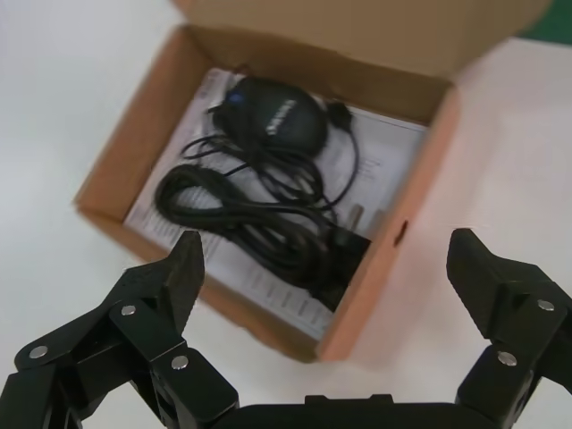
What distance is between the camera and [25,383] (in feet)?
0.26

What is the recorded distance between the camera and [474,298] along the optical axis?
12.4cm

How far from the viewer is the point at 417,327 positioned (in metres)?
0.24

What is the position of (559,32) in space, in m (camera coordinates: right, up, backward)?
(0.179, 0.119, -0.246)

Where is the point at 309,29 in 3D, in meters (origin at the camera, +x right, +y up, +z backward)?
(0.016, 0.121, -0.256)

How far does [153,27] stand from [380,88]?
0.917 feet

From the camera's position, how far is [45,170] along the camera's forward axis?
0.42m

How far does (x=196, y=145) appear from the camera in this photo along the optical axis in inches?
13.67

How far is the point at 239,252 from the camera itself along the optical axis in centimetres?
30.4

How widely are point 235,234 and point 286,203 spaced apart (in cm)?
4.4

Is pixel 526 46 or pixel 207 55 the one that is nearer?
pixel 526 46

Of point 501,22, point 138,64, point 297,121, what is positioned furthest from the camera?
point 138,64

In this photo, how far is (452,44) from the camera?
0.21m

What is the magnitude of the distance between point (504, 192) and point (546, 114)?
0.187ft

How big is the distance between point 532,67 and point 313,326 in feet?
0.74

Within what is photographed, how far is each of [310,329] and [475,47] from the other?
19.9cm

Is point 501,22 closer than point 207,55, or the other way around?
point 501,22

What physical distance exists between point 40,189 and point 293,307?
311mm

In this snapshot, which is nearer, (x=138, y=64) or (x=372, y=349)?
(x=372, y=349)

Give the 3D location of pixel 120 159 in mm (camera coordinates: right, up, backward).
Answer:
(-137, 45, -328)

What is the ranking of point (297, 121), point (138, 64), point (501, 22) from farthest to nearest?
point (138, 64) → point (297, 121) → point (501, 22)

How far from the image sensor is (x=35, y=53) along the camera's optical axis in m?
0.49

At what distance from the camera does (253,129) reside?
0.28 m
